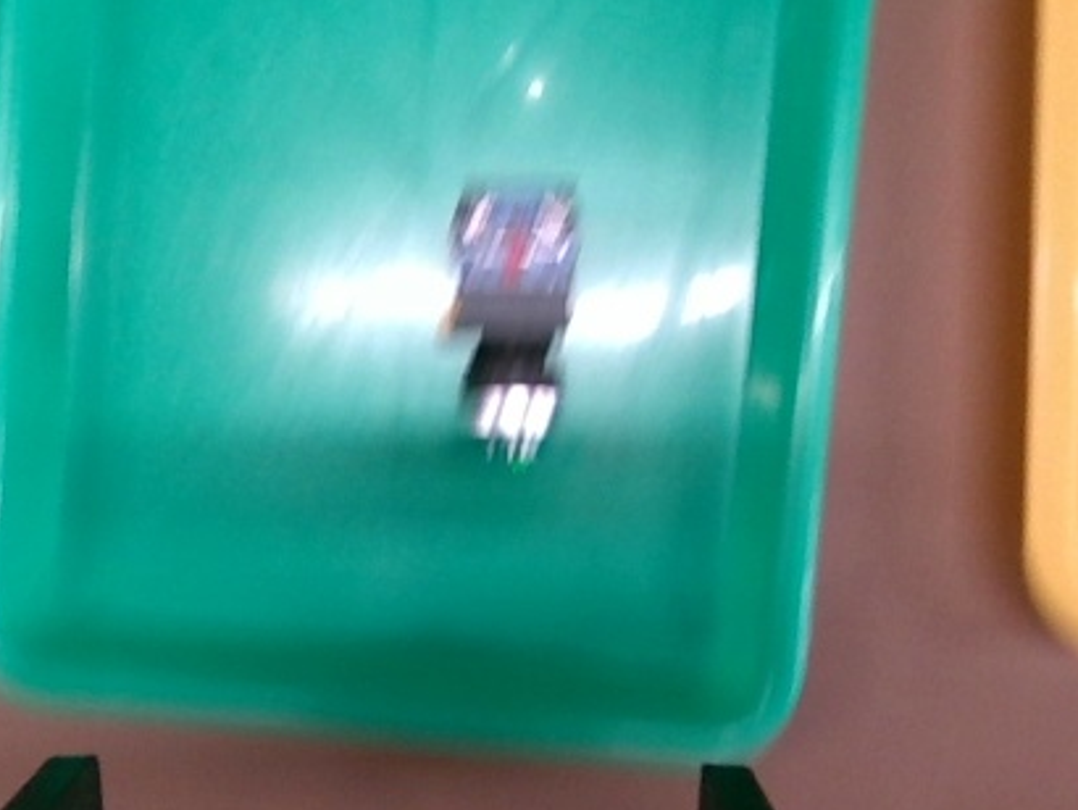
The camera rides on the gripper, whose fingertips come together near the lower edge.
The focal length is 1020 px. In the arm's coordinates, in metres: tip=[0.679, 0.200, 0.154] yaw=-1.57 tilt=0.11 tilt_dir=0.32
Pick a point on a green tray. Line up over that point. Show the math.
Green tray: at (298, 9)
Spot straight below the gripper: (455, 604)
Offset right in the picture ≈ -0.047 m
Offset up in the picture ≈ 0.184 m
Picture right, in the arm's axes = (cos(yaw), sin(yaw)) = (cos(-1.57), sin(-1.57)) = (0.001, -1.000)
Picture up, in the arm's axes = (-sin(yaw), cos(yaw)) = (1.000, 0.001)
Move = offset right * picture right + offset up * picture up = -0.047 * (0.001, -1.000) + 0.184 * (1.000, 0.001) = (0.184, 0.047) m
Target = tip + move = (0.679, 0.200) + (0.184, 0.047) = (0.863, 0.247) m
Distance to move = sqrt(0.184^2 + 0.047^2) = 0.190 m
Lined up already (within 0.02 m)? 0.190 >= 0.02, so no
